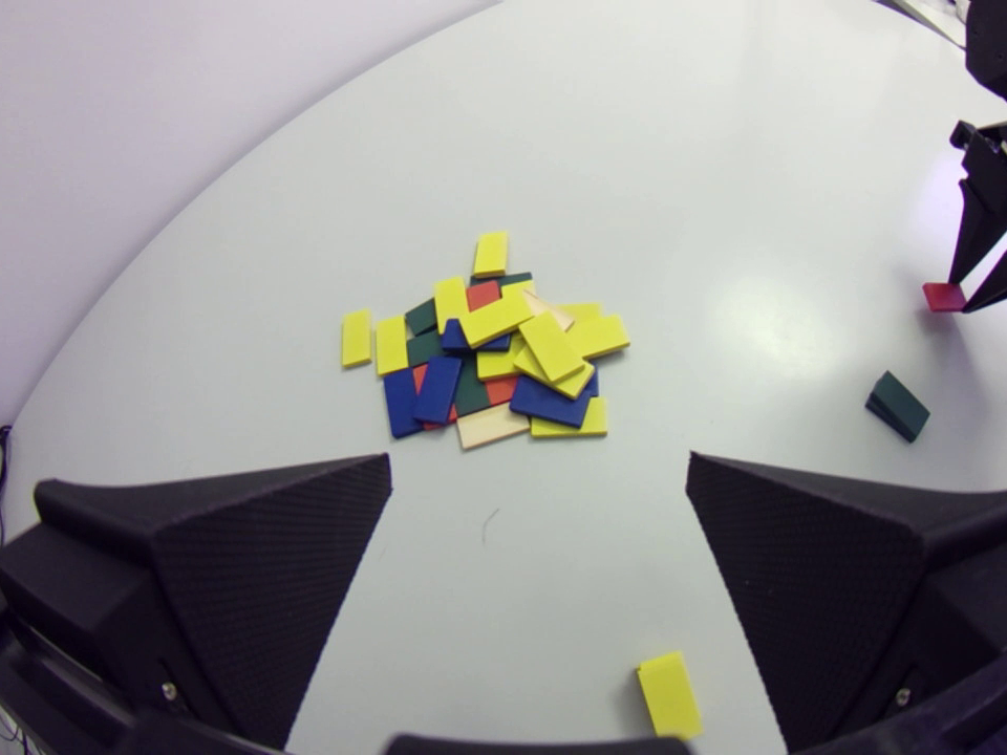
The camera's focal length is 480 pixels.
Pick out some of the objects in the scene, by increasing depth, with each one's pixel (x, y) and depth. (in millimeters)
- yellow block: [664, 681]; 175 mm
- yellow block: [595, 424]; 258 mm
- blue block: [530, 397]; 263 mm
- yellow block: [550, 346]; 266 mm
- blue block: [434, 400]; 273 mm
- dark green block: [471, 395]; 277 mm
- yellow block: [601, 336]; 277 mm
- yellow block: [484, 324]; 280 mm
- blue block: [452, 338]; 284 mm
- blue block: [400, 393]; 286 mm
- dark green block: [427, 345]; 300 mm
- yellow block: [391, 351]; 302 mm
- yellow block: [450, 302]; 306 mm
- dark green block: [421, 319]; 311 mm
- yellow block: [356, 344]; 311 mm
- yellow block: [491, 255]; 324 mm

